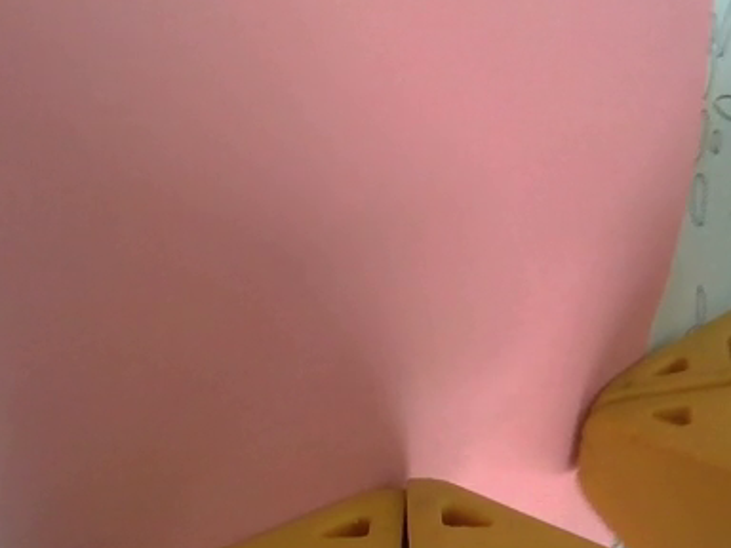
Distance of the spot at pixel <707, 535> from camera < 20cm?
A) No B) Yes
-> B
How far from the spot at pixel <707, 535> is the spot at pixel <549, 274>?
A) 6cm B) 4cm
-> B
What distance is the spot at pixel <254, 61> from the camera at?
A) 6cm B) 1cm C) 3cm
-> A
